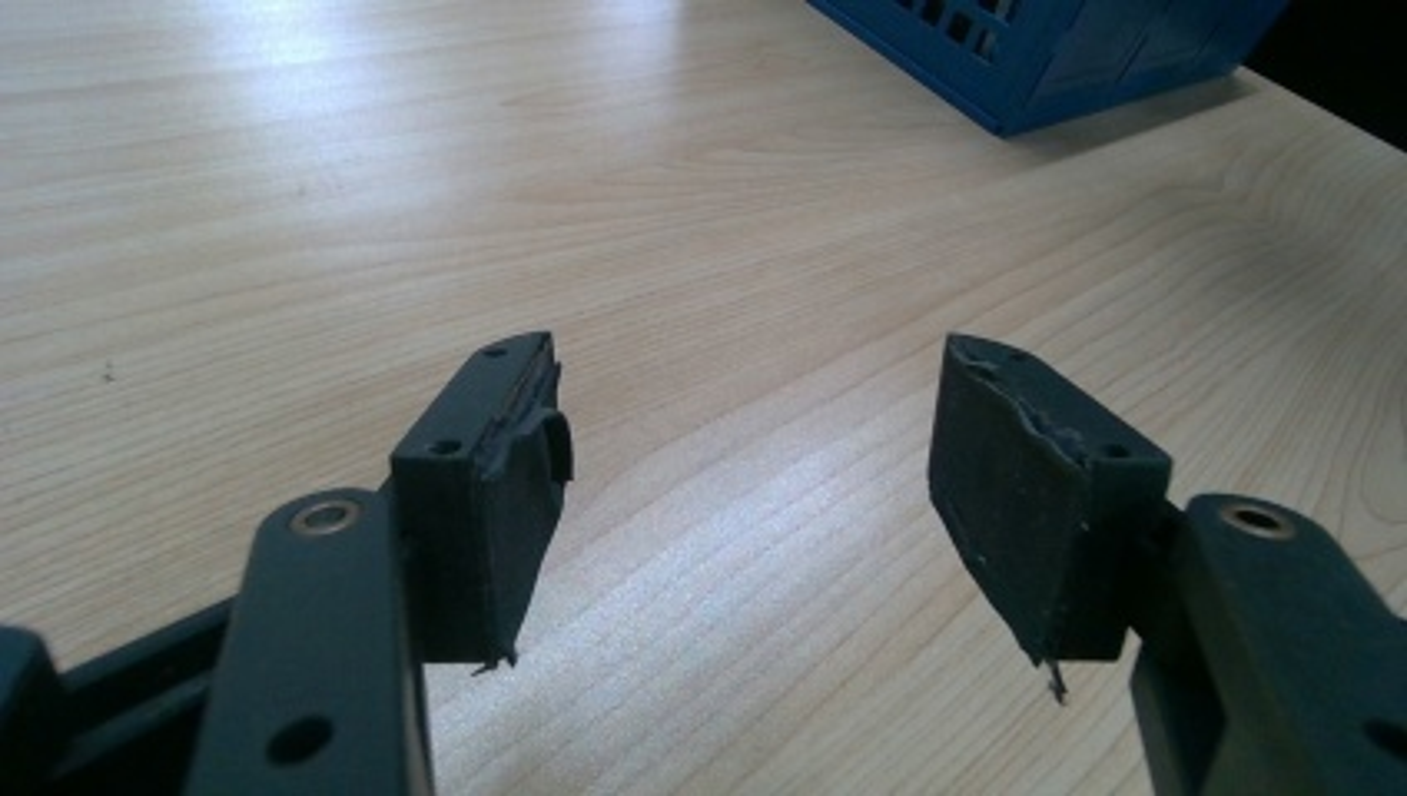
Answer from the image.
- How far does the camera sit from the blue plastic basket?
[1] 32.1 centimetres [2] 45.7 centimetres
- [1] 32.1 centimetres
